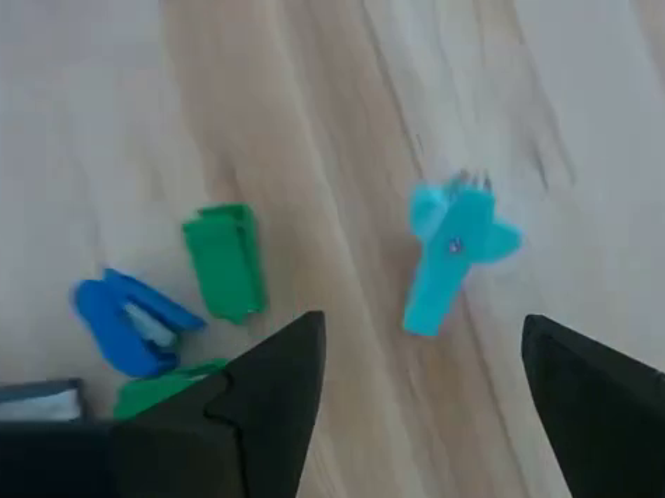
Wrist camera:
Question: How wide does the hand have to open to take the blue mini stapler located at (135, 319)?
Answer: 26 millimetres

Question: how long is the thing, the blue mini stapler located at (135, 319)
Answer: 38 millimetres

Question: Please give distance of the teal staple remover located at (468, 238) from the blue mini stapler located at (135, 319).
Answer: 113 millimetres

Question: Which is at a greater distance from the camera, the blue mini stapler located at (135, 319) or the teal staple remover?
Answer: the blue mini stapler

